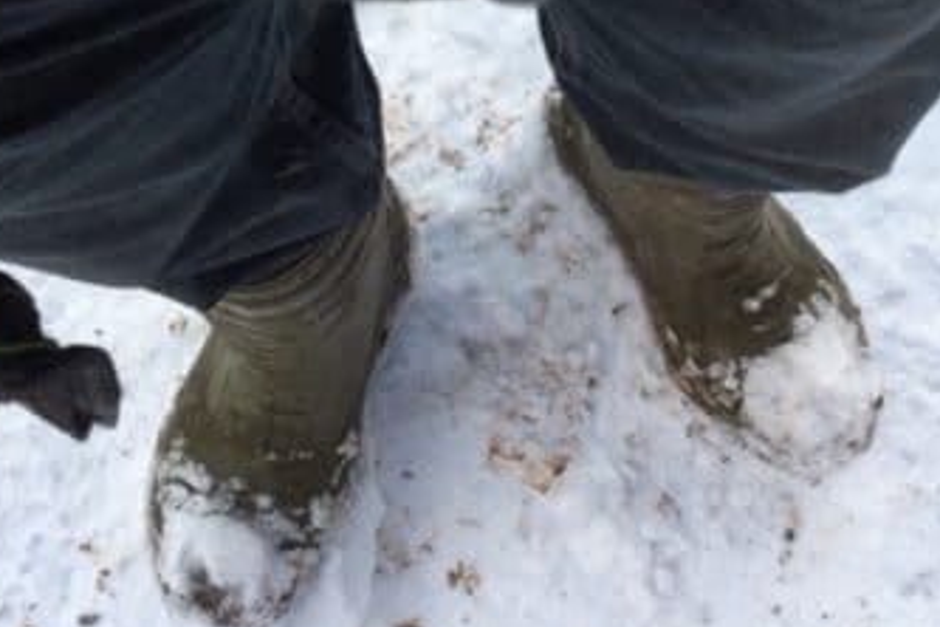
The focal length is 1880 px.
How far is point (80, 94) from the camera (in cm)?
72.3
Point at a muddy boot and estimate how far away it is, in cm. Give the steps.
Pixel: (275, 425)
Edge pixels: (196, 611), (388, 187)
Apparent size = √((388 − 196)² + (611 − 187)²) = 465 px
Actual size ≈ 26.7 cm
Depth = focal length × actual size / apparent size = 1880 × 26.7 / 465 = 107.9 cm
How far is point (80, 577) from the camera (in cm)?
114.7
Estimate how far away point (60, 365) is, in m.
0.68
